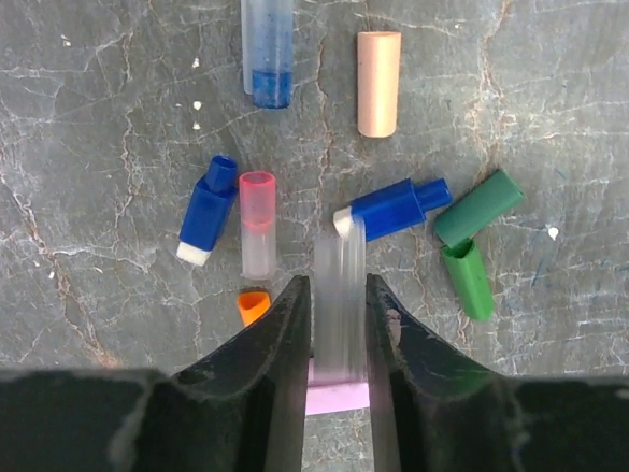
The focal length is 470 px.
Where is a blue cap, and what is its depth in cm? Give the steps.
Position in the image: (391, 209)
Opposite edges: (363, 220), (447, 187)
Size in pixels = √((447 - 363)² + (220 - 187)²) = 90 px
Real size ≈ 3.0 cm
Distance from the camera = focal length × real size / size in pixels = 470 × 3.0 / 90 = 15.7 cm
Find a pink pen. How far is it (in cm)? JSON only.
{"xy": [258, 181], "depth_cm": 15.9}
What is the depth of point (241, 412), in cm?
5.0
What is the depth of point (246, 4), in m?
0.133
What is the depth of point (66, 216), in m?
0.178
